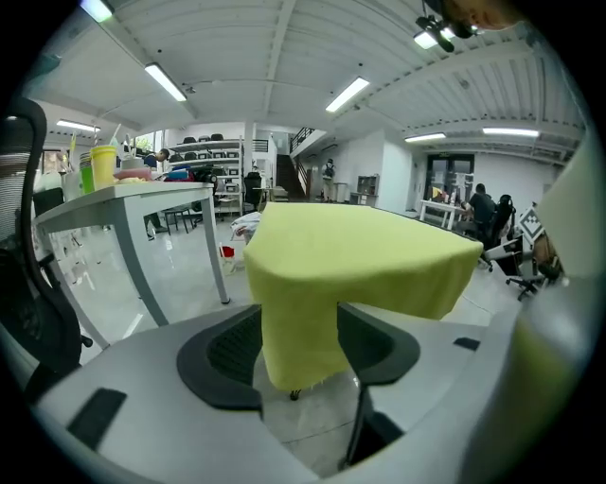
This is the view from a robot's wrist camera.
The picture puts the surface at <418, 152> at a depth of 3.7 meters.
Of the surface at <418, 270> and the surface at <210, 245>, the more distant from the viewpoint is the surface at <210, 245>.
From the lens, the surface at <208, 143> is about 2.6 meters away.
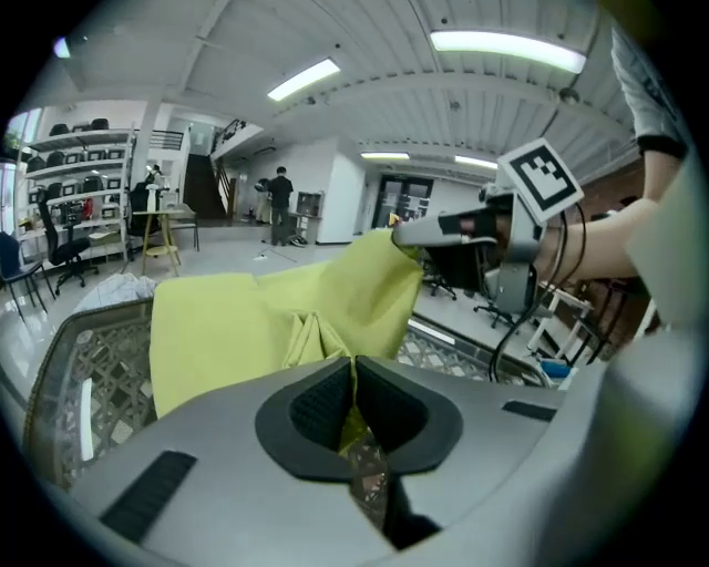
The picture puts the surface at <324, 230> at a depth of 4.0 meters.
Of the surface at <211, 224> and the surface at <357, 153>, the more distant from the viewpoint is the surface at <357, 153>.
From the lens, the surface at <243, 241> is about 3.1 meters away.
